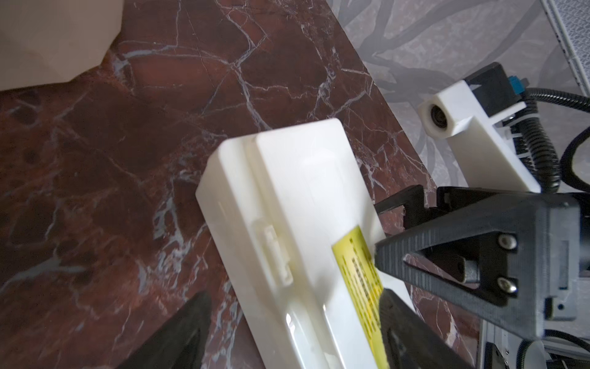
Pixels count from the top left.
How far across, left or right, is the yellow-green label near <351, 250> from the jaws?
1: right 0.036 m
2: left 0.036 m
1

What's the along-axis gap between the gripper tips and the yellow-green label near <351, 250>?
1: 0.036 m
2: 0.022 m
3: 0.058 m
1

